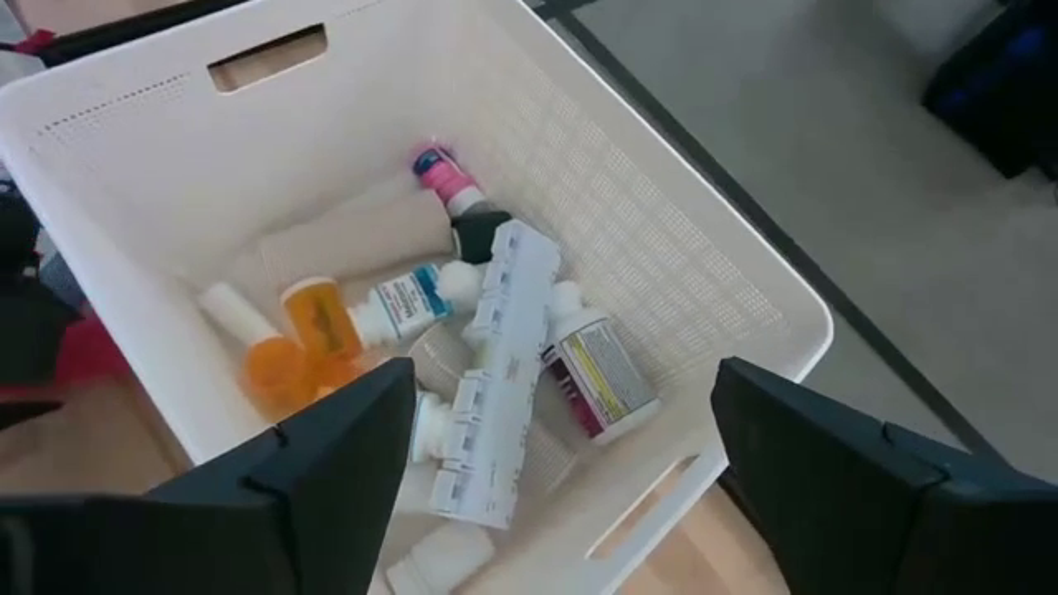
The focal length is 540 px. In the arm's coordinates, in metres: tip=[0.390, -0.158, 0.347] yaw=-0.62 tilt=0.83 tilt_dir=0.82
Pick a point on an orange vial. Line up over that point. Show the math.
Orange vial: pixel (323, 314)
Going straight down, the gripper lands at: (483, 513)
Error right in the image ≈ -0.134 m
Error up in the image ≈ 0.151 m
Image right, in the arm's axes = (cos(yaw), sin(yaw)) = (cos(-0.62), sin(-0.62)) = (0.814, -0.581)
Image up, in the arm's axes = (-sin(yaw), cos(yaw)) = (0.581, 0.814)
Move = error right * image right + error up * image up = -0.134 * (0.814, -0.581) + 0.151 * (0.581, 0.814) = (-0.021, 0.201) m
Target = tip + move = (0.390, -0.158) + (-0.021, 0.201) = (0.369, 0.043) m
Length of the move = sqrt((-0.021)^2 + 0.201^2) = 0.202 m
Lined up before the move (within 0.02 m)? 0.202 >= 0.02, so no
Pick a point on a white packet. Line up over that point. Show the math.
White packet: pixel (495, 380)
Going straight down, the gripper lands at: (483, 513)
Error right in the image ≈ 0.005 m
Error up in the image ≈ 0.091 m
Image right, in the arm's axes = (cos(yaw), sin(yaw)) = (cos(-0.62), sin(-0.62)) = (0.814, -0.581)
Image up, in the arm's axes = (-sin(yaw), cos(yaw)) = (0.581, 0.814)
Move = error right * image right + error up * image up = 0.005 * (0.814, -0.581) + 0.091 * (0.581, 0.814) = (0.057, 0.071) m
Target = tip + move = (0.390, -0.158) + (0.057, 0.071) = (0.447, -0.087) m
Length of the move = sqrt(0.057^2 + 0.071^2) = 0.091 m
Lined up before the move (within 0.02 m)? 0.091 >= 0.02, so no
